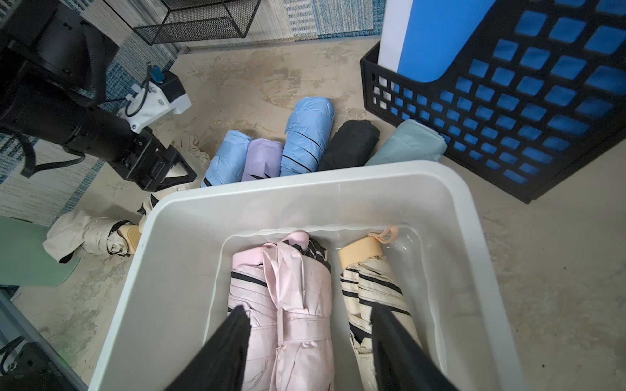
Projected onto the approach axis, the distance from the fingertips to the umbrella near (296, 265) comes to 118 millimeters.
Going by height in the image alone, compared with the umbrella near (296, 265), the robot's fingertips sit lower.
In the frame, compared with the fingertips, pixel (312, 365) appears lower.
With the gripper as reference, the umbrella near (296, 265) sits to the left.
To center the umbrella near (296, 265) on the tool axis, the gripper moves 15 millimeters left and 83 millimeters down.
